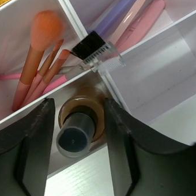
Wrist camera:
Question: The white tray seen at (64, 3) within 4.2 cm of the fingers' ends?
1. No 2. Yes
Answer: 1. No

